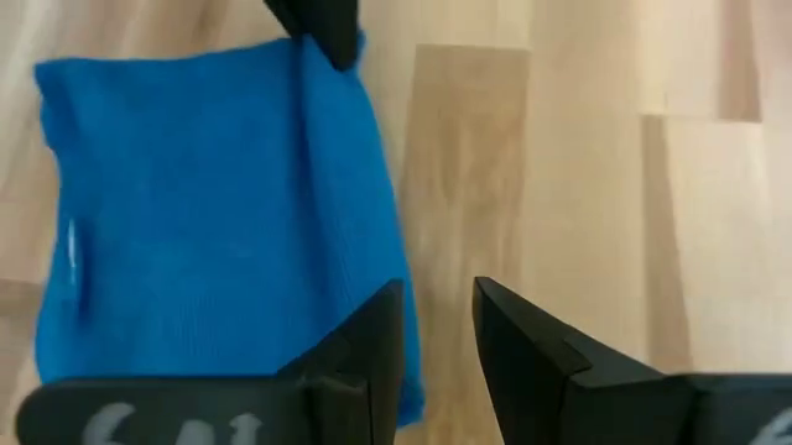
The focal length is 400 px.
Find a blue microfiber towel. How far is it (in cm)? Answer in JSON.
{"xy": [229, 245], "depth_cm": 14.6}
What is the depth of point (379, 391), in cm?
6.2
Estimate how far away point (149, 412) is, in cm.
3.6
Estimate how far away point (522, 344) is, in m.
0.071
